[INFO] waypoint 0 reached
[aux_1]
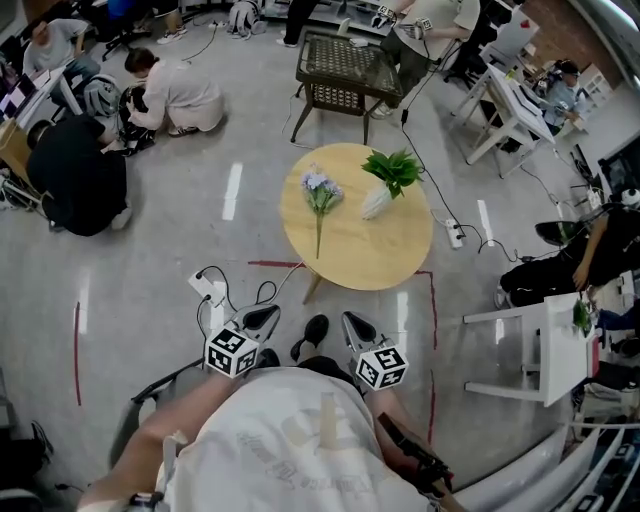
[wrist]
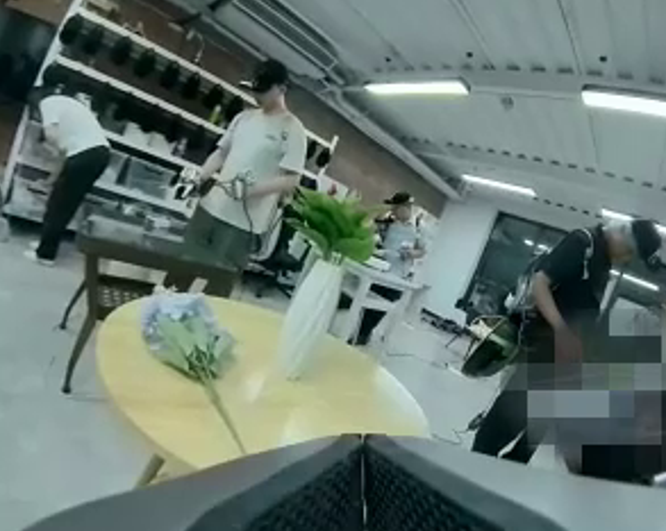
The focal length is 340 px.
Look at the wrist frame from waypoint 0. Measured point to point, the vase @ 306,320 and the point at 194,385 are 0.2 m apart.
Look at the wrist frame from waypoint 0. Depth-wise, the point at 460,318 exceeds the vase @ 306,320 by 4.5 m.
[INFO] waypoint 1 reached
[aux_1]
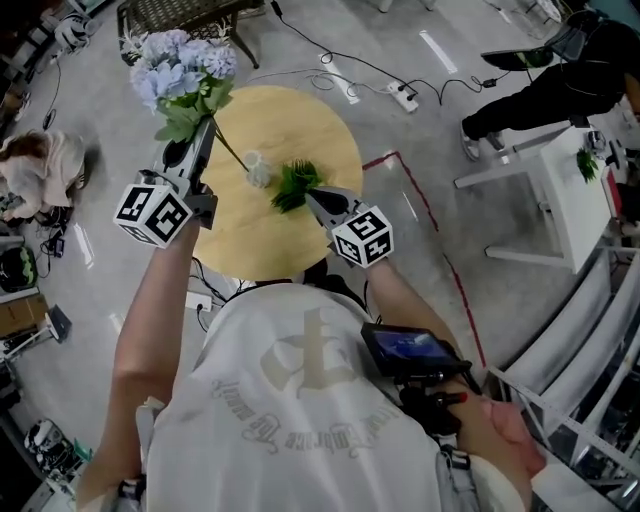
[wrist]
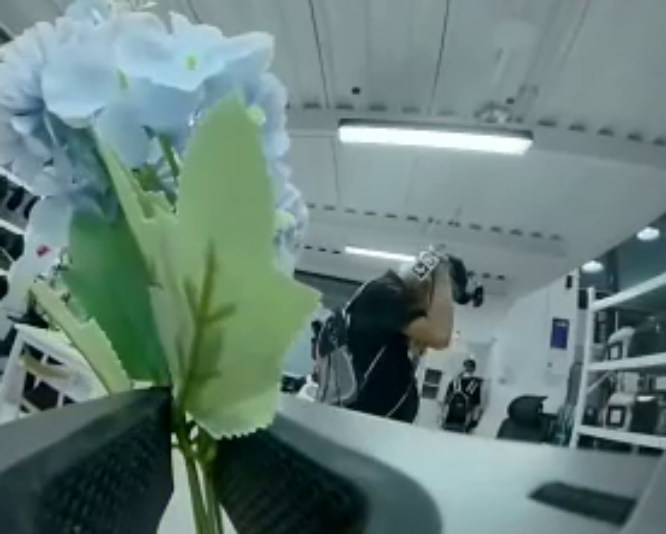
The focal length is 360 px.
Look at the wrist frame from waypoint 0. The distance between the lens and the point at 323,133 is 4.5 m.
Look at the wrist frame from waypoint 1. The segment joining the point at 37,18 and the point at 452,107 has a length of 3.1 m.
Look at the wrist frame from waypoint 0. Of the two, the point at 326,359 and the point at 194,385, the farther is the point at 326,359.
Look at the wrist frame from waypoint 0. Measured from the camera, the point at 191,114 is 3.0 m away.
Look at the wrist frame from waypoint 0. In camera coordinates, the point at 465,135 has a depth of 4.4 m.
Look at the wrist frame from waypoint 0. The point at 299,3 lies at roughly 2.9 m from the camera.
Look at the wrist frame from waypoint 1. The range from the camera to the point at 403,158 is 3.2 m.
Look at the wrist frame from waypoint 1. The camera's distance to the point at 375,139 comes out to 2.3 m.
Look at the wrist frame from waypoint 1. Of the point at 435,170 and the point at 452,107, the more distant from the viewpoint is the point at 435,170.
